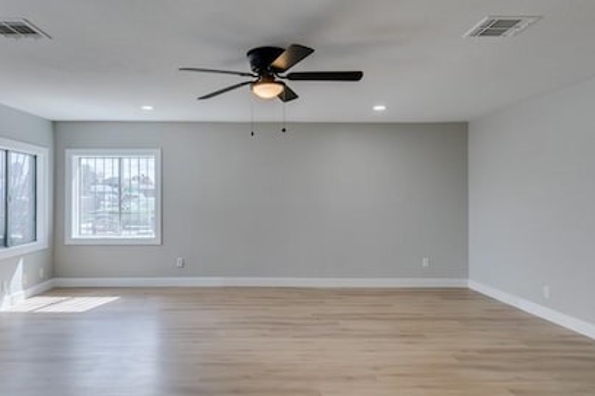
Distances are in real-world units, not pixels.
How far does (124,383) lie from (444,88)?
4024 mm

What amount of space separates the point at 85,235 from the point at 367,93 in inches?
182

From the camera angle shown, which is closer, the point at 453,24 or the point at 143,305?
the point at 453,24

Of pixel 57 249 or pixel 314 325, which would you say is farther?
pixel 57 249

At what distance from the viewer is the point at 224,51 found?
3108 millimetres

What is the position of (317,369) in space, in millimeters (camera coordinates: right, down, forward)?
(147, 1360, 3381)

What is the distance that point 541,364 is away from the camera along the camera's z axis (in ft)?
12.0

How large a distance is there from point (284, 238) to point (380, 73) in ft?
10.6

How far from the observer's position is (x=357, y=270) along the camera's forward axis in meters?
6.51

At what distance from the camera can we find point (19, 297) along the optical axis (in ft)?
16.9

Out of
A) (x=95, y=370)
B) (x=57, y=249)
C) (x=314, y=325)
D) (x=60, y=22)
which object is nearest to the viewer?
(x=60, y=22)

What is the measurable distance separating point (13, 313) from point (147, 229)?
2.12 metres

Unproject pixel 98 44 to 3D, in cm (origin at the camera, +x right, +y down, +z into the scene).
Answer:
(-145, -112, 291)

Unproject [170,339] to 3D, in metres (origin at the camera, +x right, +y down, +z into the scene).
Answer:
(-1.21, 1.34, 3.89)

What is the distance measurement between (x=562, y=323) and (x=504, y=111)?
2.67 meters

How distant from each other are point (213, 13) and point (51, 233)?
5.01 metres

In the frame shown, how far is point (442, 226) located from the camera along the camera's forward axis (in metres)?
6.61

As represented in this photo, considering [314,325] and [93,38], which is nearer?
[93,38]

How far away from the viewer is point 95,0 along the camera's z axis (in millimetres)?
2243

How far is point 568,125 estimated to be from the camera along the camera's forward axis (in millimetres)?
4645

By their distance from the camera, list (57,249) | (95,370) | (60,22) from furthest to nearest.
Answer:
(57,249)
(95,370)
(60,22)

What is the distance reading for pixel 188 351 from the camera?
11.9 feet

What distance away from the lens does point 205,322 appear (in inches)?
177
